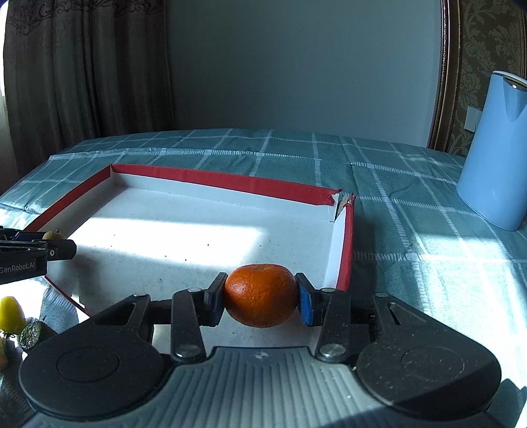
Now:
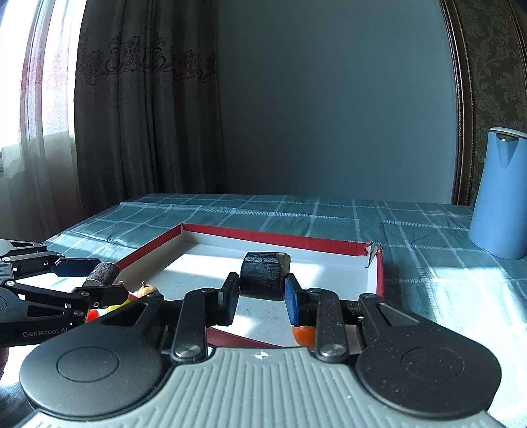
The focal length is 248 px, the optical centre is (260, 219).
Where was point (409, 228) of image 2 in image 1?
[385, 174]
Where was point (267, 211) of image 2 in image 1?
[204, 150]
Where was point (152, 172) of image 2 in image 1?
[92, 116]
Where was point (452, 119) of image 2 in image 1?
[433, 59]
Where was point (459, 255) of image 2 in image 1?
[450, 218]
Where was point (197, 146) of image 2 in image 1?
[142, 82]
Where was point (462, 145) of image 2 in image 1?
[444, 87]
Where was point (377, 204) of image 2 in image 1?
[343, 140]
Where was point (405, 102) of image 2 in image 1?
[380, 34]
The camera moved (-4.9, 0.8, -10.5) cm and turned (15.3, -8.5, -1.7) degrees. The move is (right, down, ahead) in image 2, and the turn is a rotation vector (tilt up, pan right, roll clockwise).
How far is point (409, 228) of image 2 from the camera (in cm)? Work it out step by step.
In image 1: (385, 174)
Lens distortion: too large to triangulate
Depth ≈ 42.1 cm
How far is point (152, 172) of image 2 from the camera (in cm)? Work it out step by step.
In image 1: (92, 116)
Lens distortion: too large to triangulate
Depth ≈ 104.4 cm
